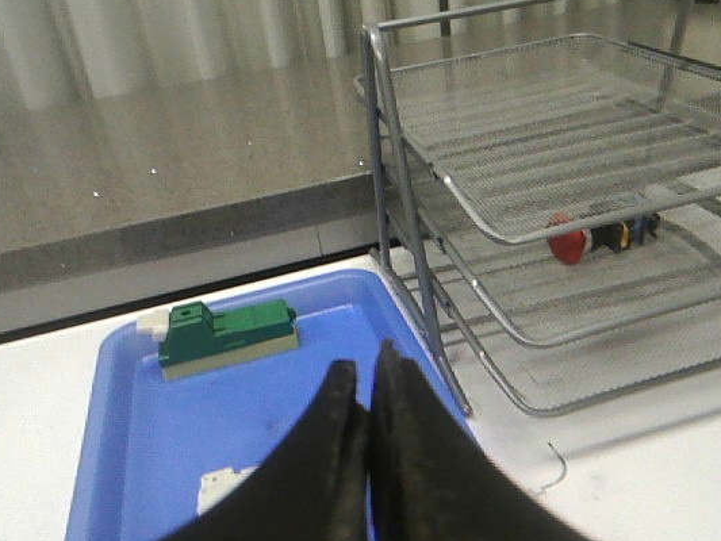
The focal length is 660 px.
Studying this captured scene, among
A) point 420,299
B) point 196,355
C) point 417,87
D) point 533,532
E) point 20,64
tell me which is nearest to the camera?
point 533,532

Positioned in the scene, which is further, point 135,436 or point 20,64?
point 20,64

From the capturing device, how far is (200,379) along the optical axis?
0.583 meters

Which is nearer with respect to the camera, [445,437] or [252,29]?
[445,437]

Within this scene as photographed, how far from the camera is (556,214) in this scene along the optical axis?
1.386ft

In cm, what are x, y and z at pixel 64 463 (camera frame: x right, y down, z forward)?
(-22.6, 14.7, 51.9)

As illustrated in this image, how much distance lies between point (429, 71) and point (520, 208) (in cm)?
30.2

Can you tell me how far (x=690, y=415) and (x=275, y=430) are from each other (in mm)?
299

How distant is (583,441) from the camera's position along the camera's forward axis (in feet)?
1.504

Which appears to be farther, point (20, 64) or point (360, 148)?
point (20, 64)

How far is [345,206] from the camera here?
0.718 metres

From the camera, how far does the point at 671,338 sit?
53.1 centimetres

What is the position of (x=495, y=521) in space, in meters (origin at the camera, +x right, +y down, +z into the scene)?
(0.014, 0.026, 0.070)

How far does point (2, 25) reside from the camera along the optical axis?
1.120 meters

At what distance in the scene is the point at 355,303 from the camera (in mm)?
646

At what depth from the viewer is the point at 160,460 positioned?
0.502 meters

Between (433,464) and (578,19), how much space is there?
137.5cm

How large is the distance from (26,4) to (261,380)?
91.1 centimetres

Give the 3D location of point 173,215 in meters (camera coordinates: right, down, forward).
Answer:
(-0.189, -0.056, 0.676)

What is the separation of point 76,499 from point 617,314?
368 millimetres

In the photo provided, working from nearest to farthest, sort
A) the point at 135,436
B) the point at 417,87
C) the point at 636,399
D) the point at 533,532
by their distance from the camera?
the point at 533,532
the point at 636,399
the point at 135,436
the point at 417,87

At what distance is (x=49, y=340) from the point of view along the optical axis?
0.685 metres

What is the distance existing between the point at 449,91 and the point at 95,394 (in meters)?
0.446
